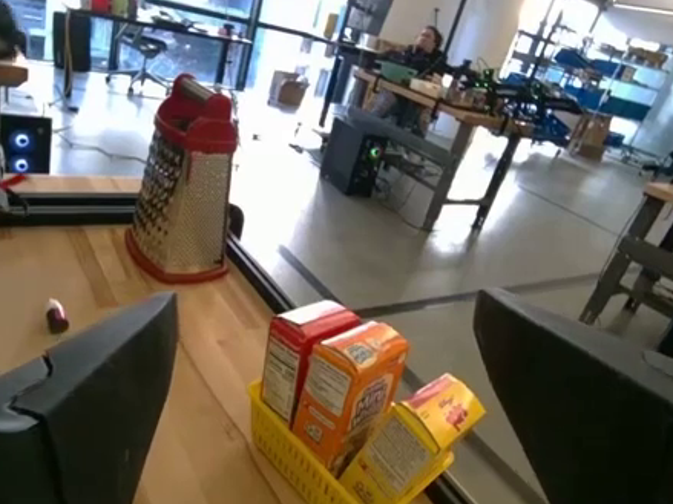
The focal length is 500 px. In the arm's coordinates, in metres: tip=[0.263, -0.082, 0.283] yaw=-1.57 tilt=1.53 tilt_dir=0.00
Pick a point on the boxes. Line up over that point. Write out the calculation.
Boxes: at (333, 380)
Going straight down, the gripper lands: below the image
Error right in the image ≈ 0.055 m
Error up in the image ≈ 0.199 m
Image right, in the arm's axes = (cos(yaw), sin(yaw)) = (cos(-1.57), sin(-1.57)) = (0.001, -1.000)
Image up, in the arm's axes = (-sin(yaw), cos(yaw)) = (1.000, 0.001)
Move = error right · image right + error up · image up = 0.055 · (0.001, -1.000) + 0.199 · (1.000, 0.001) = (0.199, -0.055) m
Goal = tip + move = (0.263, -0.082) + (0.199, -0.055) = (0.462, -0.137) m
Length of the move = √(0.199² + (-0.055)²) = 0.206 m
Already lined up (within 0.02 m)? 0.206 ≥ 0.02, so no
